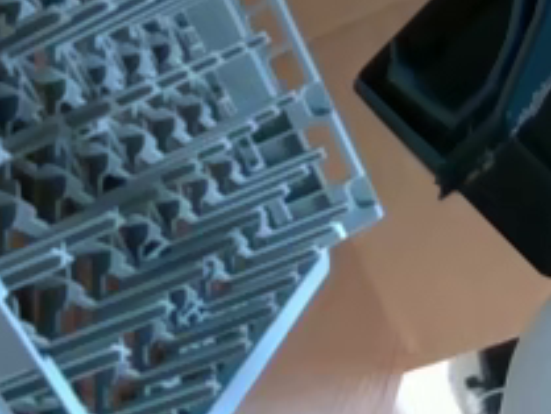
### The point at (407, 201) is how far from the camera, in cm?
99.2

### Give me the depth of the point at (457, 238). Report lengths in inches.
39.0

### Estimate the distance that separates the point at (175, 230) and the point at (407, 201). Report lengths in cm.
40.4

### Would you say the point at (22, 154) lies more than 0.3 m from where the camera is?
Yes.

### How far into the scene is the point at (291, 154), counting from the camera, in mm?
816

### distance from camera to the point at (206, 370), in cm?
60.1

